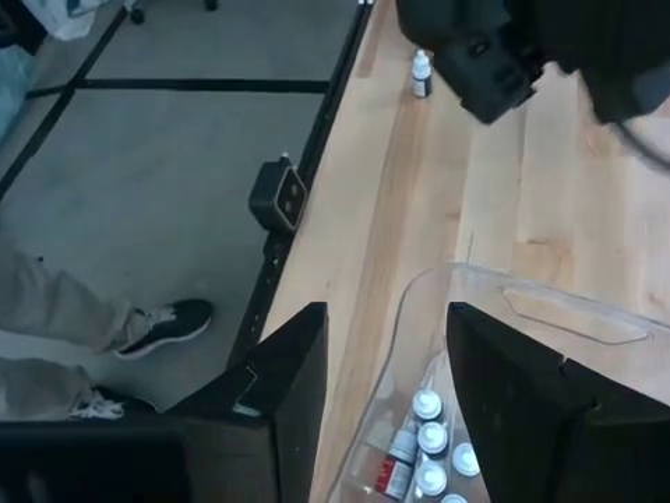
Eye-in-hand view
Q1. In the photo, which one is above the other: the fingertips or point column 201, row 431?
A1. the fingertips

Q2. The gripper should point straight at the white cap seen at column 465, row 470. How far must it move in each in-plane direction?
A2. right by 5.5 centimetres, then down by 16.1 centimetres

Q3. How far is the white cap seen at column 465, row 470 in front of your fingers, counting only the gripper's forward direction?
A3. about 10.9 centimetres

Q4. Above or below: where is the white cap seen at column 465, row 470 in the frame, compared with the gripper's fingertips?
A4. below

